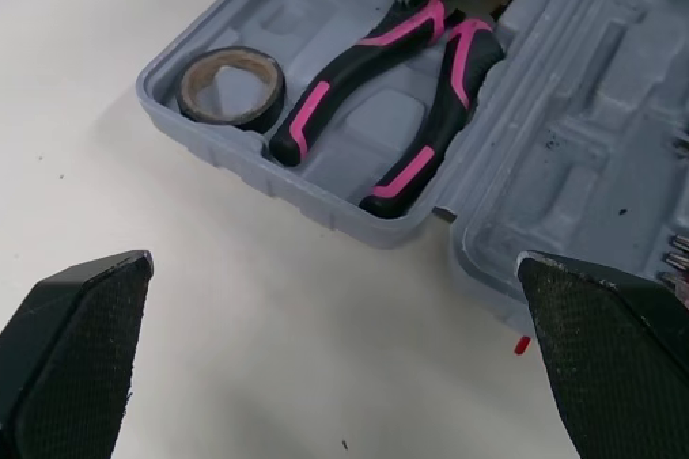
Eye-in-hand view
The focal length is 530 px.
The width of the black tape roll near <200, 71> is 4.3 cm.
